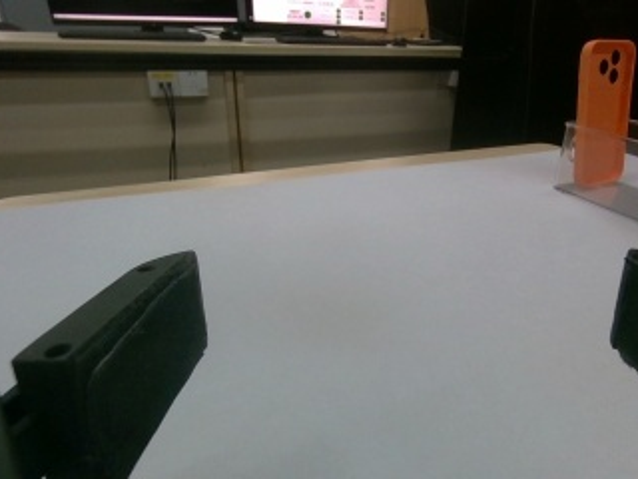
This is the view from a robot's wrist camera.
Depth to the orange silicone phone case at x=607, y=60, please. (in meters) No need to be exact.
0.46m from the camera.
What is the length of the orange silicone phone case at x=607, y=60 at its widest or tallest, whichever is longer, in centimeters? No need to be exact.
It's about 15cm long.
